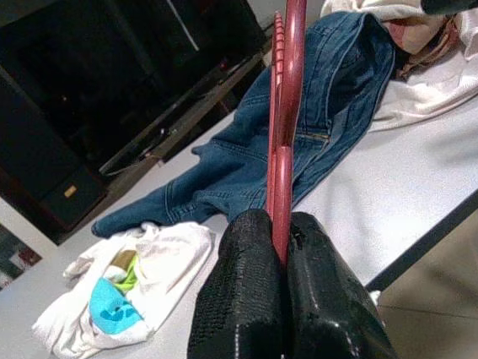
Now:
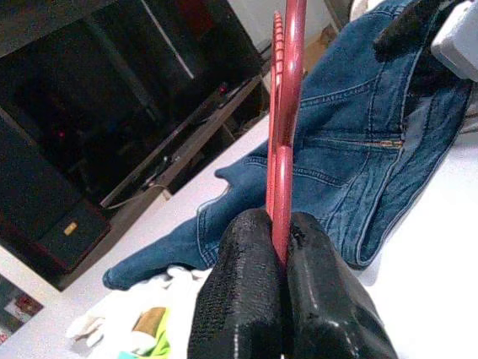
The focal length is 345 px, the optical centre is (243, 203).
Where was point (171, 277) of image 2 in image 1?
[144, 230]
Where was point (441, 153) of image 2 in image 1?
[348, 147]
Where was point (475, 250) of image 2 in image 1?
[339, 218]
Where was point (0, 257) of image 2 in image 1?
[6, 213]
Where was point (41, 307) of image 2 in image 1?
[41, 258]
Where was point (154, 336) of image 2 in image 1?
[126, 270]
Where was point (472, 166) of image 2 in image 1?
[363, 160]
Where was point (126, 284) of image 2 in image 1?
[109, 233]
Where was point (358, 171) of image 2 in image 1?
hidden
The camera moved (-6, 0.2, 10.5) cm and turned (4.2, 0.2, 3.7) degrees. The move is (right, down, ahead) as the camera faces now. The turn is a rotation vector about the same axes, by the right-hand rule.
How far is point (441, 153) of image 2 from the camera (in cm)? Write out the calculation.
In image 1: (348, 147)
Lens distortion: small
With the camera's turn undone = (348, 147) rotated by (-4.2, -0.2, -3.7) degrees = (343, 166)
Shift in x = 343 - 441 = -98 px
Pixels from centre = 343 - 243 = 100 px
Depth = (focal length * move right - pixels from centre * move ahead) / shift = (345 * (-6) - 100 * 10.5) / (-98) = (-2070 - 1050) / (-98) = -3120 / (-98) = 31.8 cm
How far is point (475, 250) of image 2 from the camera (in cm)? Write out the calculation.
In image 1: (339, 218)
Lens distortion: small
With the camera's turn undone = (339, 218) rotated by (-4.2, -0.2, -3.7) degrees = (340, 237)
Shift in x = 340 - 475 = -135 px
Pixels from centre = 340 - 243 = 97 px
Depth = (focal length * move right - pixels from centre * move ahead) / shift = (345 * (-6) - 97 * 10.5) / (-135) = (-2070 - 1018.5) / (-135) = -3088.5 / (-135) = 22.9 cm
